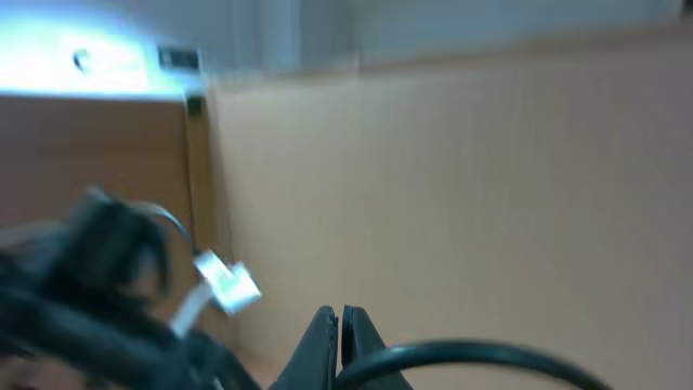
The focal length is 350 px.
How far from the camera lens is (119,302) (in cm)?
28.5

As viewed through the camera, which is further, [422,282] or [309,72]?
[309,72]

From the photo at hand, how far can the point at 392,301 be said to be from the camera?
701 millimetres

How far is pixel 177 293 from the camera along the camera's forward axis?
3.158 ft

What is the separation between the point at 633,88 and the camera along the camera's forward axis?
1.398 ft

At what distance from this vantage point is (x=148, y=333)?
281 mm

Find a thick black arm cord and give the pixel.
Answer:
(488, 355)

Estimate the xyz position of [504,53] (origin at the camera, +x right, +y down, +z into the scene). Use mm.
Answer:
(238, -207, 515)

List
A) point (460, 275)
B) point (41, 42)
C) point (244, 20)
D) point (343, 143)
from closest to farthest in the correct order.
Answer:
1. point (460, 275)
2. point (343, 143)
3. point (41, 42)
4. point (244, 20)

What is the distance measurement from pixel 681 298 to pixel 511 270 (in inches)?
7.56

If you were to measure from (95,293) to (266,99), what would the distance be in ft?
2.131

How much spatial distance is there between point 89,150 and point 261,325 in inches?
24.71

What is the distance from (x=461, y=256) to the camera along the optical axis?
595 millimetres

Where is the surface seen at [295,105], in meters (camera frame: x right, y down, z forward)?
(-0.108, -0.200, 0.793)

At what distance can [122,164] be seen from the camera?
0.838 meters

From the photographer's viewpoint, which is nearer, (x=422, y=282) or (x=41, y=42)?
(x=422, y=282)

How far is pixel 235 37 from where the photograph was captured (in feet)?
7.794

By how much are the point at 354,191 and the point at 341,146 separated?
0.096 meters
